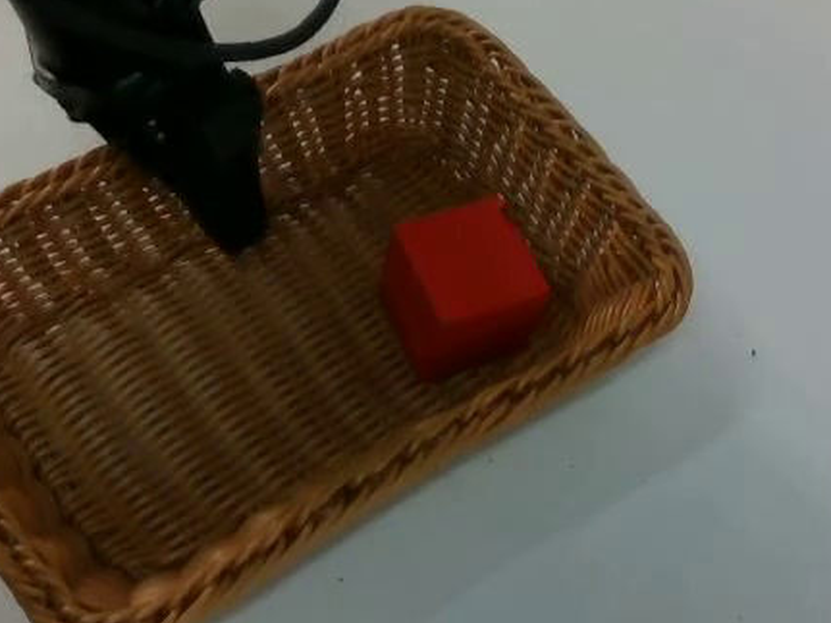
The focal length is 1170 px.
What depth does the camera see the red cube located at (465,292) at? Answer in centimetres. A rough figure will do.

46 cm.

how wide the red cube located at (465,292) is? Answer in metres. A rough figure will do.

0.07 m.

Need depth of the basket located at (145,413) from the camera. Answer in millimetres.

486 mm.

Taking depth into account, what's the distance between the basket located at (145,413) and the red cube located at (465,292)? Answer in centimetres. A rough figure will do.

14 cm.

